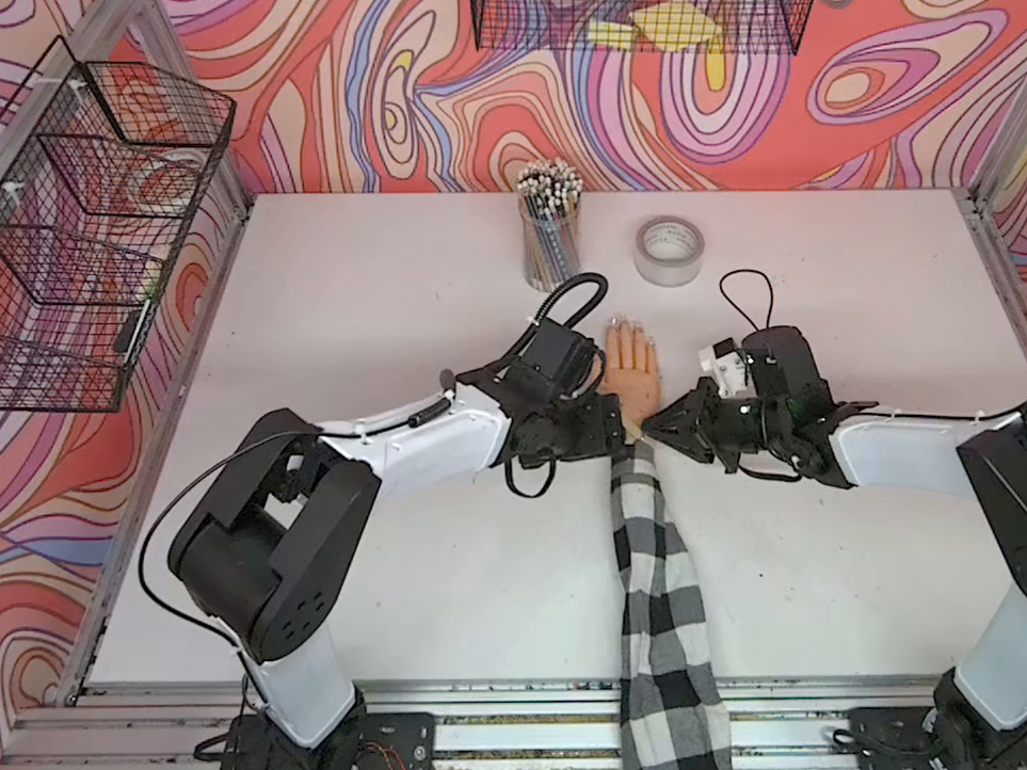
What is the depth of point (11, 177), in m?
0.723
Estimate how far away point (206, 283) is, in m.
1.178
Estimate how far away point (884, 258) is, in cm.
116.0
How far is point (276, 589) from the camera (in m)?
0.463
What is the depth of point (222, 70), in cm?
109.0
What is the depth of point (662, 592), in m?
0.812
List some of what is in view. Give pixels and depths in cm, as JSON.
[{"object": "clear tape roll", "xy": [667, 250], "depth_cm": 115.1}, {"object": "plaid sleeved forearm", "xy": [666, 636], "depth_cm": 78.4}, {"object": "aluminium front rail frame", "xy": [93, 760], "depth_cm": 76.0}, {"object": "yellow sticky notes", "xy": [677, 26], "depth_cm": 93.3}]
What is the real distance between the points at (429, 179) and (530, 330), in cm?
55.7
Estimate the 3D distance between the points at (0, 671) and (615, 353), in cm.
72.2
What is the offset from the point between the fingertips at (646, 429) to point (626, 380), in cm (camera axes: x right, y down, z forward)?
-1.9, -4.7, 7.5
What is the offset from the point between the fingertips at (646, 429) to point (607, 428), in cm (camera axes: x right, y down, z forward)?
-4.9, -1.6, -7.6
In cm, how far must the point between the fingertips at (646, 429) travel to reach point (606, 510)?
10.3
